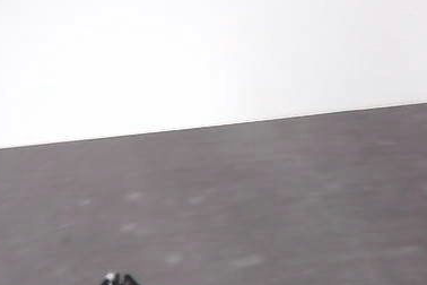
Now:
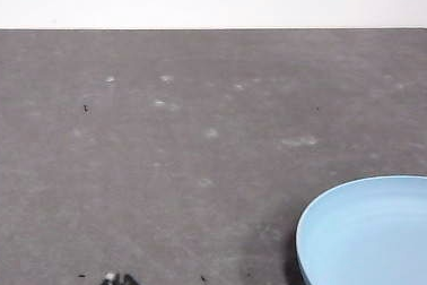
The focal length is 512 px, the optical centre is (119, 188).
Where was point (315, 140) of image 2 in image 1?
[261, 259]
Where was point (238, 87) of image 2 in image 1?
[195, 202]
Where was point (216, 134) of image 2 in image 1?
[177, 259]
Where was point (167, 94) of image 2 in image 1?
[135, 216]
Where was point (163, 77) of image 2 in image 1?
[130, 195]
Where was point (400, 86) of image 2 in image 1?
[333, 186]
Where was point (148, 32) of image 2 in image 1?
[116, 140]
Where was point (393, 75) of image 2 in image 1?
[327, 173]
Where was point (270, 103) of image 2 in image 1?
[222, 218]
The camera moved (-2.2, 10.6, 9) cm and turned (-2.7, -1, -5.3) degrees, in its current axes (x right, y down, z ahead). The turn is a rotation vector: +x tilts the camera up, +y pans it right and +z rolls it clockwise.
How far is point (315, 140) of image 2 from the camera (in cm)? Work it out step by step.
Match in image 1: (261, 259)
Lens distortion: small
With the camera's turn undone = (261, 259) rotated by (2.7, 1, 5.3) degrees = (264, 248)
Disparity in y = 248 - 140 = 108 px
Pixels from centre = 248 - 188 = 60 px
Depth = (focal length * move down - pixels from centre * move ahead) / disparity = (512 * 10.6 - 60 * 9) / 108 = (5427.2 - 540) / 108 = 4887.2 / 108 = 45.3 cm
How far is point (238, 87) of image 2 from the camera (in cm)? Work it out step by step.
Match in image 1: (195, 202)
Lens distortion: small
With the camera's turn undone = (195, 202) rotated by (2.7, 1, 5.3) degrees = (204, 185)
Disparity in y = 185 - 87 = 98 px
Pixels from centre = 185 - 188 = -3 px
Depth = (focal length * move down - pixels from centre * move ahead) / disparity = (512 * 10.6 - (-3) * 9) / 98 = (5427.2 - (-27)) / 98 = 5454.2 / 98 = 55.7 cm
